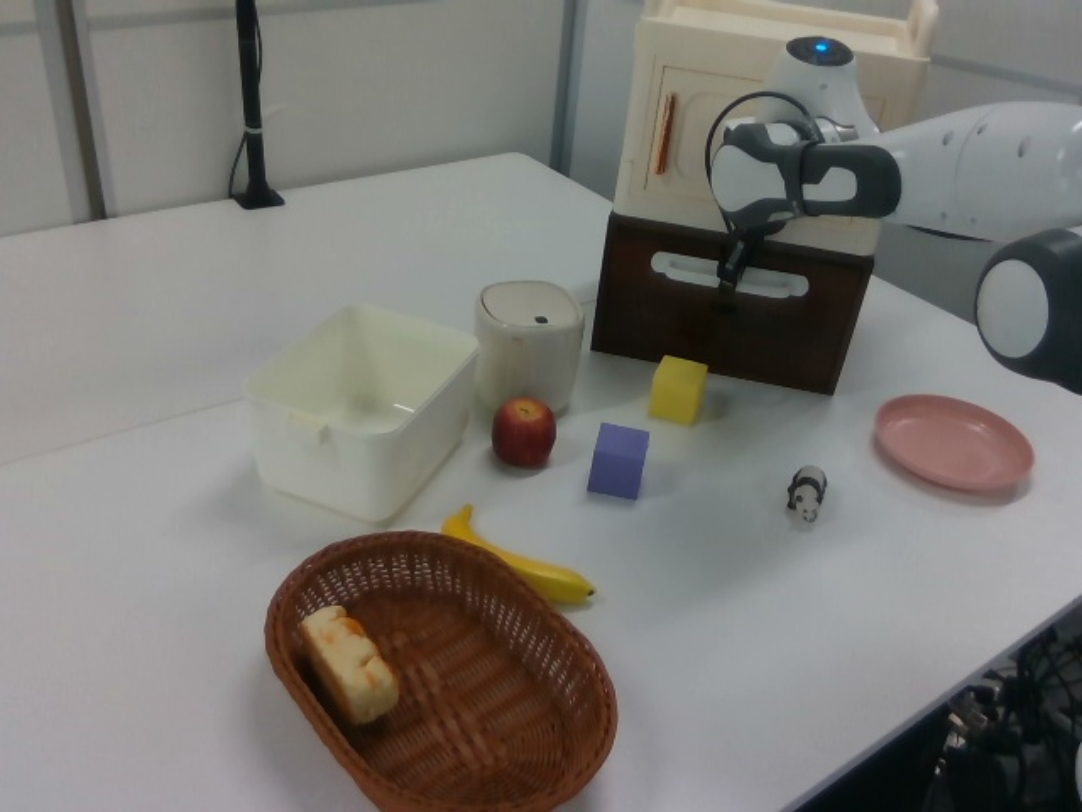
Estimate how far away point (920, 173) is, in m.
0.84
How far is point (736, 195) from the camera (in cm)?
101.7
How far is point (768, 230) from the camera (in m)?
1.21
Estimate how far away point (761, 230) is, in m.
1.21
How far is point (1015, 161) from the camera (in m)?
0.76
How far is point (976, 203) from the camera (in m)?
0.80
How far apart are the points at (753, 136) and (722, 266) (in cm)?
25.7
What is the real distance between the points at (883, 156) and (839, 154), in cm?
4.6
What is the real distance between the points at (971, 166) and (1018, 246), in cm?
11.6
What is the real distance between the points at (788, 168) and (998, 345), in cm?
30.4
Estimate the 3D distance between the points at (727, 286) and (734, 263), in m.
0.09
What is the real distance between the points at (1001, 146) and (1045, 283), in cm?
14.8
